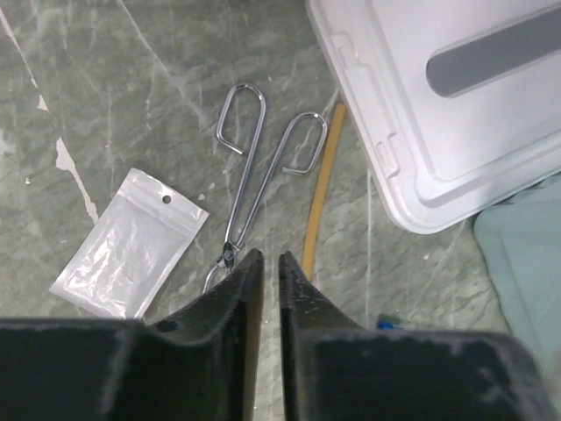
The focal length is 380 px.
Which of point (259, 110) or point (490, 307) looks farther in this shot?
point (490, 307)

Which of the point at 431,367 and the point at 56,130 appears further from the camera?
the point at 56,130

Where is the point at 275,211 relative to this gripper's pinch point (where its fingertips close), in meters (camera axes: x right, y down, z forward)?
(0.000, -0.017, 0.126)

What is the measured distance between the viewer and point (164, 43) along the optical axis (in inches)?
10.18

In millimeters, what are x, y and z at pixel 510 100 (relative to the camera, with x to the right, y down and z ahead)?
(179, -85, 289)

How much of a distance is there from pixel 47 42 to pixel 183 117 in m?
0.097

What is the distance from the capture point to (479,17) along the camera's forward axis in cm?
28.3

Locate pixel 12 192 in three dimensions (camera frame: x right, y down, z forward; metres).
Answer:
(-0.172, -0.012, 0.244)

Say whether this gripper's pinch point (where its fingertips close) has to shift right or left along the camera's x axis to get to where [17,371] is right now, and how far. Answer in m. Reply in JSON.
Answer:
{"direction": "left", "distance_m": 0.019}

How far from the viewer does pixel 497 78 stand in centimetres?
28.6

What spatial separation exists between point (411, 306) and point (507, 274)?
0.240ft

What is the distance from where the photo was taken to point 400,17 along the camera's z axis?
0.892 feet

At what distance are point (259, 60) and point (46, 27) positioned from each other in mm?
139

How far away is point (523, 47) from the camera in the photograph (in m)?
0.290

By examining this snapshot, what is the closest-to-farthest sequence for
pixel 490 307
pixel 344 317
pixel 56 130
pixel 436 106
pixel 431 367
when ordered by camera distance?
1. pixel 431 367
2. pixel 344 317
3. pixel 56 130
4. pixel 436 106
5. pixel 490 307

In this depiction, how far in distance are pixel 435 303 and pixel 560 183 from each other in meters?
0.124

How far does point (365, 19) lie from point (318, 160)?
0.105 metres

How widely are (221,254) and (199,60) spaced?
13.6 centimetres

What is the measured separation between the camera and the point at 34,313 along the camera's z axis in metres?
0.248

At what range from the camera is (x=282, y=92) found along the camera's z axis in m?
0.274

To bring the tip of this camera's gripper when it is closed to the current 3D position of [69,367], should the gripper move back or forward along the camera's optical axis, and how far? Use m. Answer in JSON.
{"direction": "back", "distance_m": 0.115}

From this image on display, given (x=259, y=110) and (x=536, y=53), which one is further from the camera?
(x=536, y=53)

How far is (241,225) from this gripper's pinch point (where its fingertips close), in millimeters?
124

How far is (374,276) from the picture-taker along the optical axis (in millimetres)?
290

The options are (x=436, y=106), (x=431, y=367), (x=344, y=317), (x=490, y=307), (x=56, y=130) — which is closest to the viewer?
(x=431, y=367)

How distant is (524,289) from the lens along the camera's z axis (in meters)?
0.259

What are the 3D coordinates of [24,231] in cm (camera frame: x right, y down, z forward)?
(-16.6, 1.3, 24.6)
